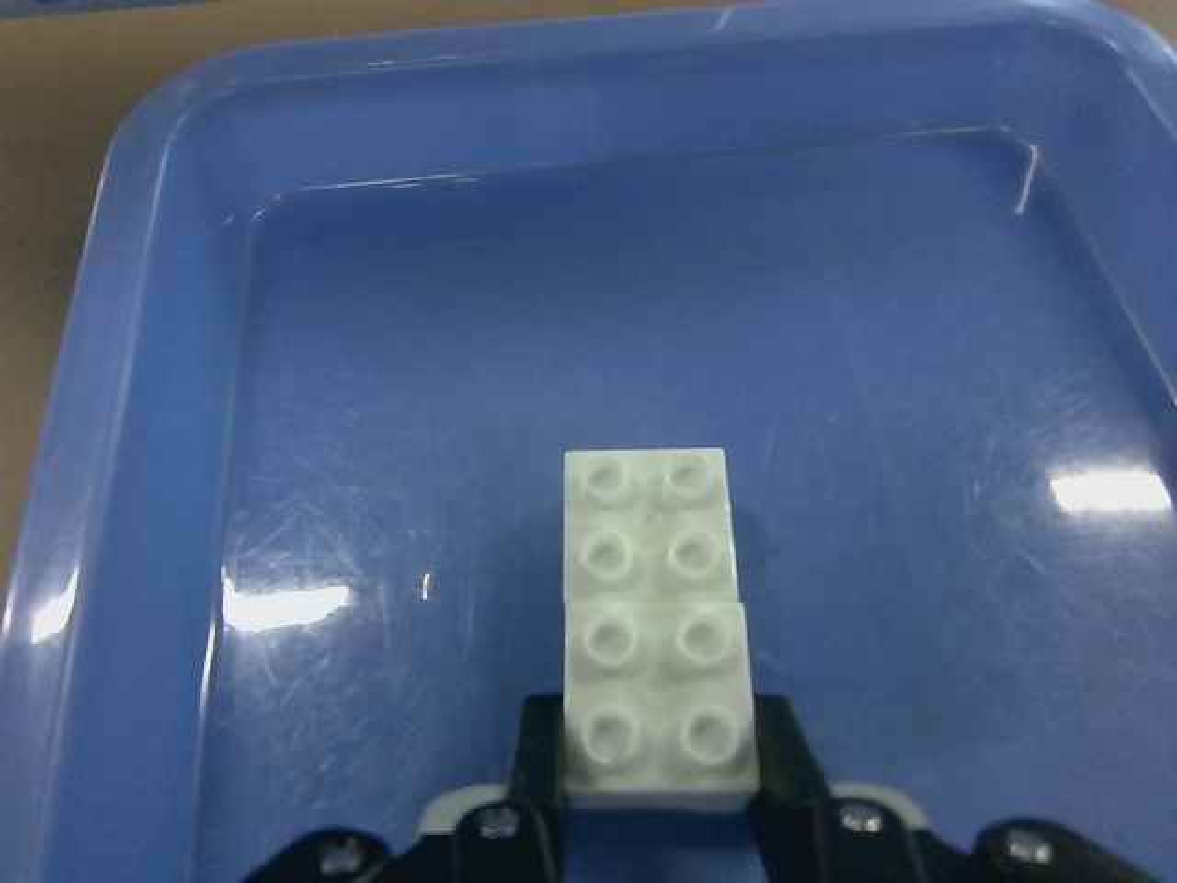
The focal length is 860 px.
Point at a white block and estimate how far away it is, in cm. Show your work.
Position in the image: (657, 626)
Edges: (661, 449), (661, 806)
Size in pixels = 806 - 449 = 357 px
Physical size ≈ 6.5 cm
Distance from the camera = focal length · physical size / size in pixels = 860 · 6.5 / 357 = 15.7 cm
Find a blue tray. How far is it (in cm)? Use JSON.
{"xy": [149, 460], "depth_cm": 17.1}
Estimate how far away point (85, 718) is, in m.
0.14
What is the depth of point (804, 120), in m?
0.24
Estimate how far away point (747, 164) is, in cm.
24.0
